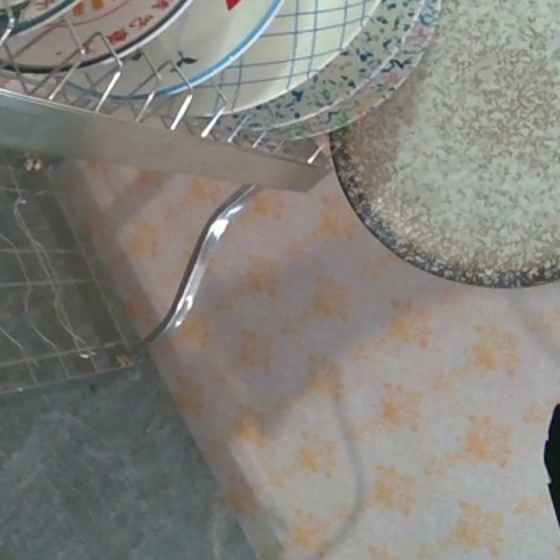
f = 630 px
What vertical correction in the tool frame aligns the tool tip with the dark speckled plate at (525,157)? down by 3.8 in
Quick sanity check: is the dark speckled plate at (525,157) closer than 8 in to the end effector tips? nope
